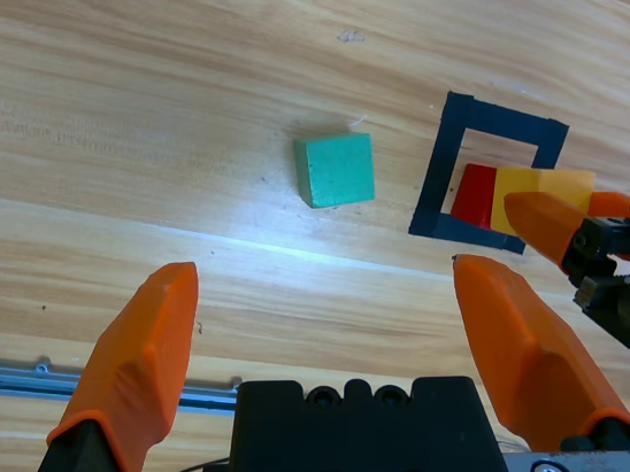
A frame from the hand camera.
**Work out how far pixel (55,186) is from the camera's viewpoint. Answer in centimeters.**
approx. 27.7 cm

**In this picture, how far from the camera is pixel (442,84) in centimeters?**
approx. 31.5 cm

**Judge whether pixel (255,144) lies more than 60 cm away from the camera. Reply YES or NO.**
NO

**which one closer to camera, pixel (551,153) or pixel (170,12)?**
pixel (170,12)

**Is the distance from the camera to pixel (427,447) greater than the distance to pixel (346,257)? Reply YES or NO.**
NO

